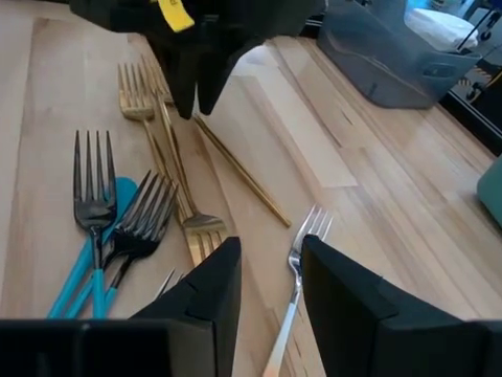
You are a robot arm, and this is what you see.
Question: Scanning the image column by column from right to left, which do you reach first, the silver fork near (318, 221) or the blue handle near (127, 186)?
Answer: the silver fork

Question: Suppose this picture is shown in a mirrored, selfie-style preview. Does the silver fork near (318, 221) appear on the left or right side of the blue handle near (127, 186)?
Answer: left

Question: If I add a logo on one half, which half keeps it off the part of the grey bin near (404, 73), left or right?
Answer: left

